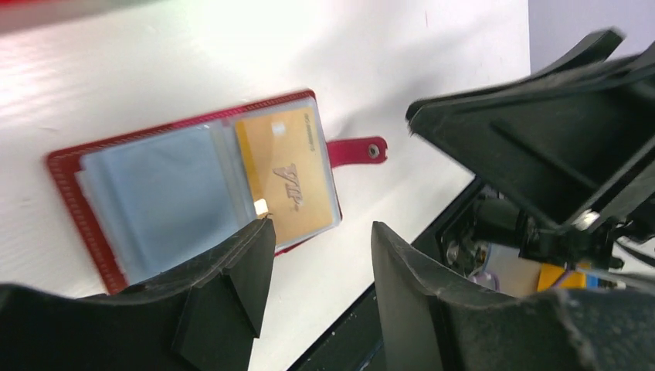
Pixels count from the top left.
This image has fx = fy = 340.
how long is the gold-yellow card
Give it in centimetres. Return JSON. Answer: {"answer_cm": 8.6}
